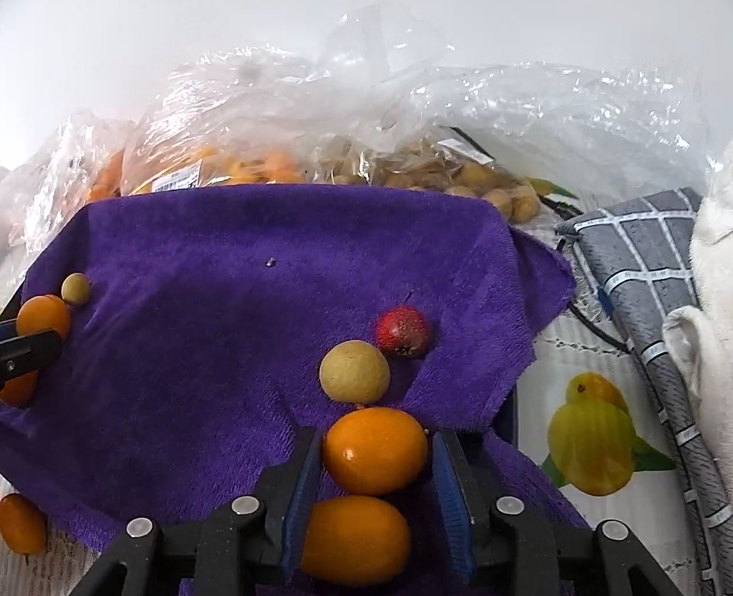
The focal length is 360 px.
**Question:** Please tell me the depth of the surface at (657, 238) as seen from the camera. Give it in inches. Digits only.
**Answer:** 6.4

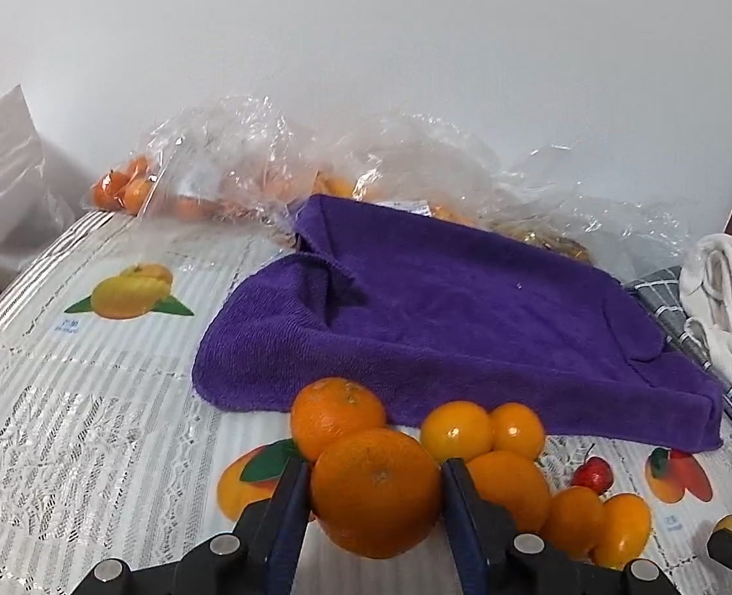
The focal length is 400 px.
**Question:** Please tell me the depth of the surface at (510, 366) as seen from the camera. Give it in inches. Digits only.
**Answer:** 7.4

